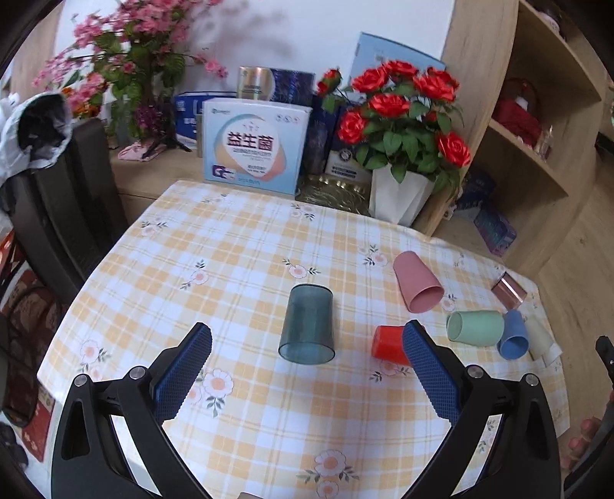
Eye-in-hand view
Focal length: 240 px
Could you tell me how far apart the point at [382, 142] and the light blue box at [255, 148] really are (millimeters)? My estimate is 317 mm.
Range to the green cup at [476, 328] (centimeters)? I'd estimate 31.5 cm.
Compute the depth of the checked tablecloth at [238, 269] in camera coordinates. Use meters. It's about 0.386 m away.
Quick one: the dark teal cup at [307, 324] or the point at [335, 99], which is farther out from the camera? The point at [335, 99] is farther.
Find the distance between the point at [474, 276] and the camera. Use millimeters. Depth: 498 mm.
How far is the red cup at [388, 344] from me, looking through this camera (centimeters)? I'd estimate 28.4 cm.
